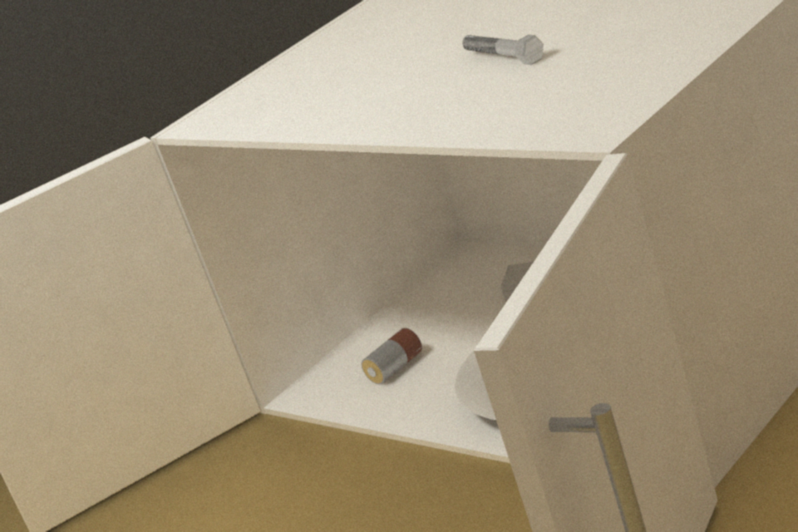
Depth of the battery seen at (391, 356) from the viewer?
a) 4.3 feet
b) 2.5 feet
c) 1.5 feet
a
How far back from the lens is the bolt seen at (519, 49)?
a) 10.6 feet
b) 6.2 feet
c) 3.7 feet
d) 18.0 feet
c
Compute the depth of the surface at (91, 451) in camera coordinates.
a) 2.9 feet
b) 4.2 feet
b
What distance separates the surface at (176, 109) from the camera?
a) 3.6 feet
b) 1.3 feet
c) 6.0 feet
d) 2.2 feet
c
Calculate the distance from the bolt seen at (519, 49) to the surface at (120, 430).
a) 1.5 feet
b) 0.9 feet
c) 2.4 feet
d) 3.9 feet
a
